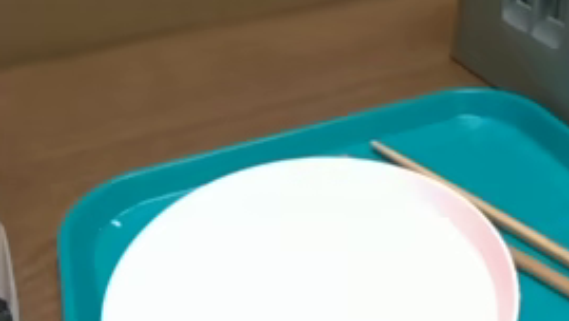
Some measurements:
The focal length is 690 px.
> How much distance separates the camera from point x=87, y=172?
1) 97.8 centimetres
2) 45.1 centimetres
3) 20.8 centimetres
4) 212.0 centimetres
2
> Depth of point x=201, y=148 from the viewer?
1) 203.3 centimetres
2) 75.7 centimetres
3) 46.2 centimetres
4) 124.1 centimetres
3
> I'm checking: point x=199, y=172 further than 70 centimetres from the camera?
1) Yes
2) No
2
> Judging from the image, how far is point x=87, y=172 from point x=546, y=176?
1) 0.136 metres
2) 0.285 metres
2
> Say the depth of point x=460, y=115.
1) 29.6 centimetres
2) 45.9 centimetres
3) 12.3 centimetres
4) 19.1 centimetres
2
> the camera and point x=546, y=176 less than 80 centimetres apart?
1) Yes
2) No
1
